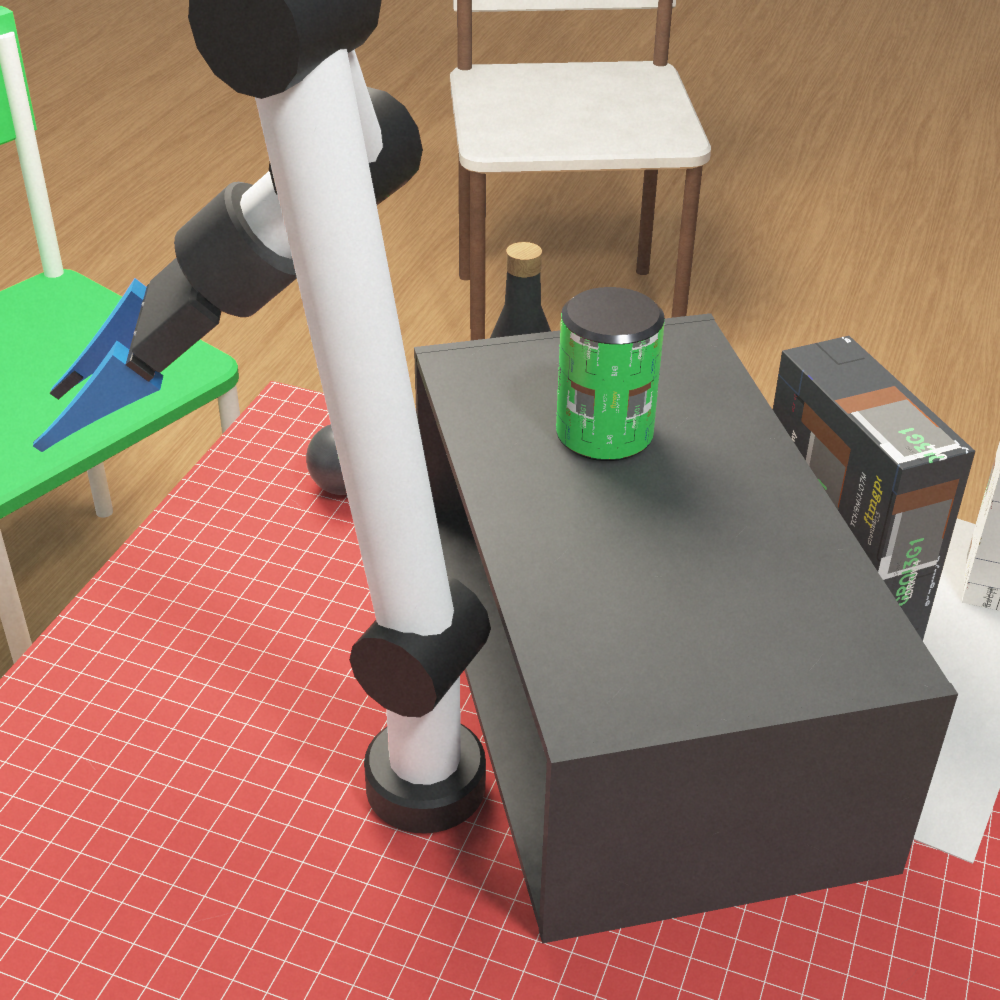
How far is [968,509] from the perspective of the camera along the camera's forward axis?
7.961 ft

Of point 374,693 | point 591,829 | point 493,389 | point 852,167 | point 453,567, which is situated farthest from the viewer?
point 852,167

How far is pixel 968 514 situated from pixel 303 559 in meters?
1.525

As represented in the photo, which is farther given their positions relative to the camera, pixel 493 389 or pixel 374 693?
pixel 493 389

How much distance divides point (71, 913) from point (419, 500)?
37.9 cm

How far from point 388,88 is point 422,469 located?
3129mm

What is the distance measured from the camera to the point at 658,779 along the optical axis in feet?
2.824

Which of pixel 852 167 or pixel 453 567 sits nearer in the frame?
pixel 453 567

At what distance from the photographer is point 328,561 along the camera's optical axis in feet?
4.061

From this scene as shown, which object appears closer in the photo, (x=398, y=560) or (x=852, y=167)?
(x=398, y=560)

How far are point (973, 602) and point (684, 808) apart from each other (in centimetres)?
43.7

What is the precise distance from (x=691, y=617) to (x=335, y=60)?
420 millimetres

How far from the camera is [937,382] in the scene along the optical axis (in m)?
2.727

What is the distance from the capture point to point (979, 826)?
40.16 inches

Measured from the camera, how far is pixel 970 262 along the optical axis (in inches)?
121.70

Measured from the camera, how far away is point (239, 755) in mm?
1066

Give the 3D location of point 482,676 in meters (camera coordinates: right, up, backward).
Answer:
(-0.014, -0.139, -1.119)

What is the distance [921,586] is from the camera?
107.7 cm

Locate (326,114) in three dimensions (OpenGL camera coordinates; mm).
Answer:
(-88, 196, -722)

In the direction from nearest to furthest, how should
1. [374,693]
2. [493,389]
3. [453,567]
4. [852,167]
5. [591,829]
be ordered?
[591,829] < [374,693] < [493,389] < [453,567] < [852,167]

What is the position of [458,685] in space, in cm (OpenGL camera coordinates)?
(-2.8, -12.7, -96.9)

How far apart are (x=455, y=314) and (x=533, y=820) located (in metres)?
1.990

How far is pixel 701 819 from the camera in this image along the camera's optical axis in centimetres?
89.6
